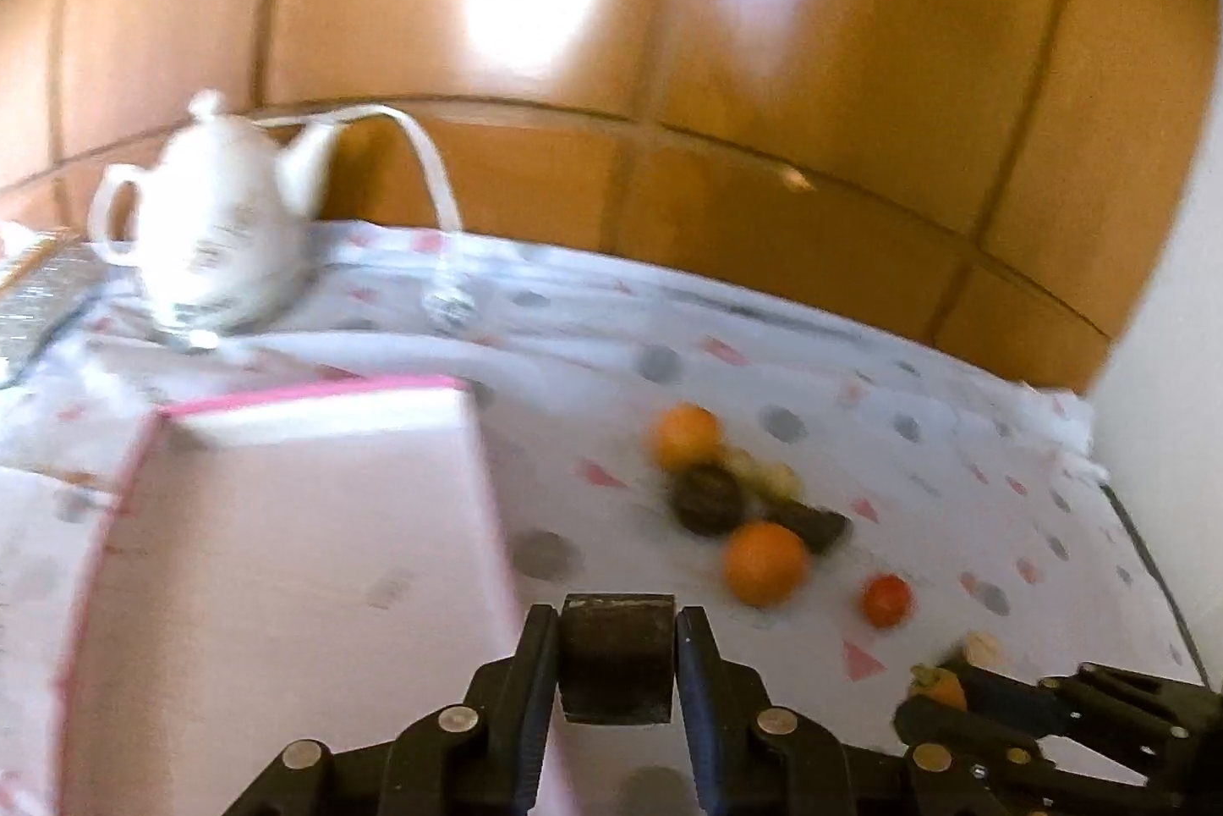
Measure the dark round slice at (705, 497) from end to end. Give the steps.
True size ≈ 3.9 cm
Edge pixels: (690, 466), (724, 534)
Size in the image = √((724 - 690)² + (534 - 466)²) = 76 px
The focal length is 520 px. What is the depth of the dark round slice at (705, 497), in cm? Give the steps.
Distance from the camera = focal length · true size / size in the image = 520 · 3.9 / 76 = 26.7 cm
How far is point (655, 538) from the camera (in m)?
0.26
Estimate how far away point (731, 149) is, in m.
0.39
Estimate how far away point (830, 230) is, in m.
0.44
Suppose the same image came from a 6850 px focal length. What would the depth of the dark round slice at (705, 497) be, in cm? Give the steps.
Distance from the camera = focal length · true size / size in the image = 6850 · 3.9 / 76 = 351.5 cm
